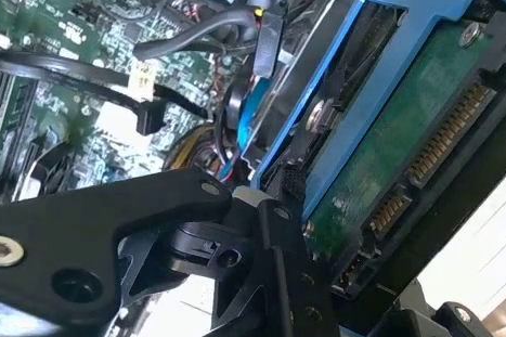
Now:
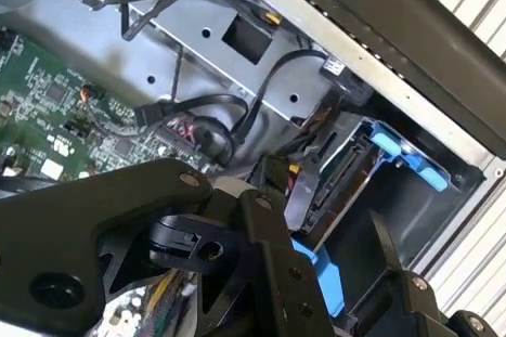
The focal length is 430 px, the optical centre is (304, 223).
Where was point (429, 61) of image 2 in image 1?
out of view
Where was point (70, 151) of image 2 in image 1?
[82, 38]
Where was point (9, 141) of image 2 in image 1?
[24, 30]
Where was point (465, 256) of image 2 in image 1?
hidden
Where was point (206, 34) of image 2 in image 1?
out of view
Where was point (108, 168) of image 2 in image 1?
[120, 56]
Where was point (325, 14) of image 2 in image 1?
out of view
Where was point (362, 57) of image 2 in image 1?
out of view
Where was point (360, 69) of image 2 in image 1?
out of view
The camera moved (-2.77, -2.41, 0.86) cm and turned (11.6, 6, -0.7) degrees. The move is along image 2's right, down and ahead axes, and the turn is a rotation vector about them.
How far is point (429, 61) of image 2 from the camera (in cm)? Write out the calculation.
In image 1: out of view, so can't triangulate
Estimated depth ≈ 19.2 cm
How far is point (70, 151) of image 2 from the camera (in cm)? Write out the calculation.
In image 1: (82, 38)
Lens distortion: small
With the camera's turn undone = (82, 38) rotated by (-11.6, -6, 0.7) degrees = (40, 124)
Parallax in x = 40 − 70 = -30 px
Pixels from centre = 40 − 304 = -264 px
Depth = (focal length × move right − pixels from centre × move ahead) / parallax = (430 × (-2.77) − (-264) × 0.86) / (-30) = (-1191.1 − (-227.04)) / (-30) = -964.06 / (-30) = 32.1 cm
